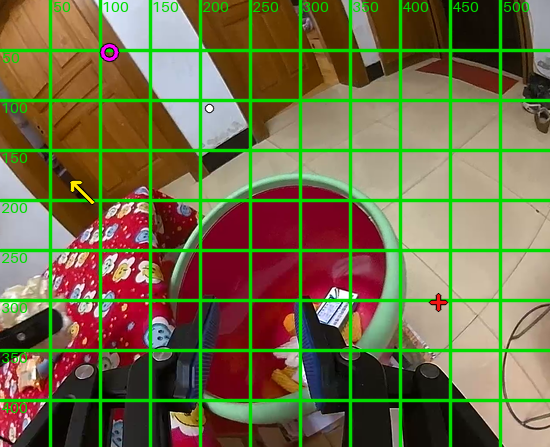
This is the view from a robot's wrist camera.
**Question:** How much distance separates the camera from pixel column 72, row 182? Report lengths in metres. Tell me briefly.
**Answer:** Around 1.622 m.

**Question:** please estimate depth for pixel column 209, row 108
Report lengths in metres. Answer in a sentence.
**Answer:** I'd estimate 1.394 m.

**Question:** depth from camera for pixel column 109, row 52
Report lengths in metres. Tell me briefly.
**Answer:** Roughly 0.967 m from the viewpoint.

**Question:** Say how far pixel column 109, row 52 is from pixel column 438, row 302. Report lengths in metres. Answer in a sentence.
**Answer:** My estimate is 1.725 m.

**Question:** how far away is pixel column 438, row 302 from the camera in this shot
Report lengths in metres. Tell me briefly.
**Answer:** Approximately 0.603 m.

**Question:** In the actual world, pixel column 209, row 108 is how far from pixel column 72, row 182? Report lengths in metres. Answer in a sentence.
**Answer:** They're about 1.264 m apart.

